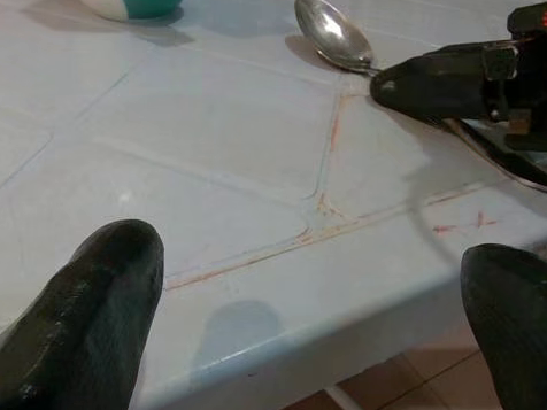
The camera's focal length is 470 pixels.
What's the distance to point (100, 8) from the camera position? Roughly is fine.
30 cm
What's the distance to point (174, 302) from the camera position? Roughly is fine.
14 cm
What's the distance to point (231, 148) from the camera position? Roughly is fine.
20 cm
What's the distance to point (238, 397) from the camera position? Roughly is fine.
13 cm
